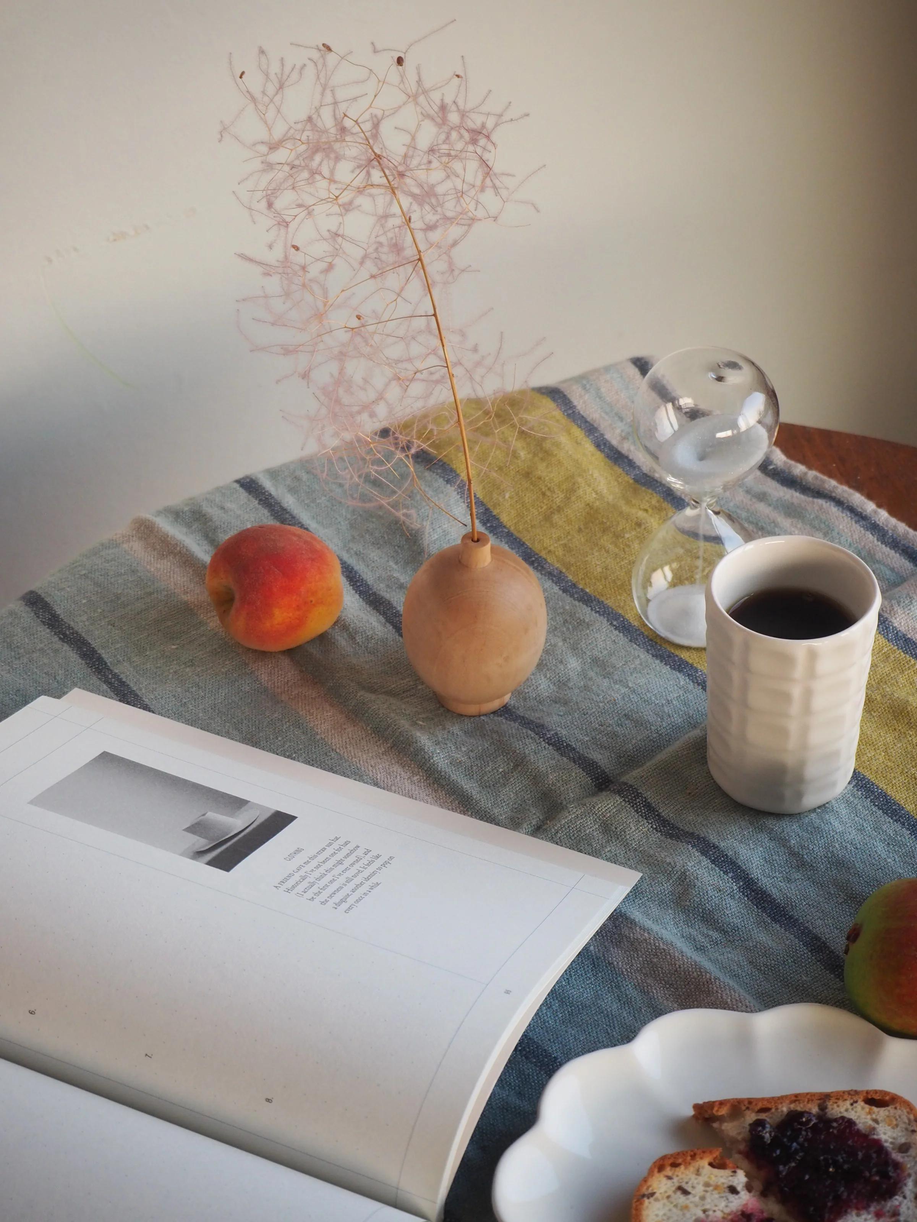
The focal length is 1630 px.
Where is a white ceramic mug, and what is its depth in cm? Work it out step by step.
Location: (785, 679)
Edges: (775, 812), (800, 535)
Apparent size = sqrt((800 - 775)^2 + (812 - 535)^2) = 278 px
Real size ≈ 11.6 cm
Distance from the camera = focal length * real size / apparent size = 1630 * 11.6 / 278 = 68.0 cm
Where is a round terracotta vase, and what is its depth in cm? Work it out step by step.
Location: (473, 624)
Edges: (471, 715), (481, 534)
Apparent size = sqrt((481 - 471)^2 + (715 - 534)^2) = 181 px
Real size ≈ 8.1 cm
Distance from the camera = focal length * real size / apparent size = 1630 * 8.1 / 181 = 72.9 cm
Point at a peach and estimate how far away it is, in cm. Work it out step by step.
Location: (274, 587)
Edges: (206, 577), (342, 595)
Apparent size = sqrt((342 - 206)^2 + (595 - 577)^2) = 137 px
Real size ≈ 6.8 cm
Distance from the camera = focal length * real size / apparent size = 1630 * 6.8 / 137 = 80.9 cm
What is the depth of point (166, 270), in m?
1.101
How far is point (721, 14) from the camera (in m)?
1.145
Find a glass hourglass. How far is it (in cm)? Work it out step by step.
Location: (696, 463)
Edges: (669, 639), (718, 348)
Apparent size = sqrt((718 - 669)^2 + (639 - 348)^2) = 295 px
Real size ≈ 14.3 cm
Distance from the camera = focal length * real size / apparent size = 1630 * 14.3 / 295 = 79.0 cm
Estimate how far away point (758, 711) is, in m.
0.673
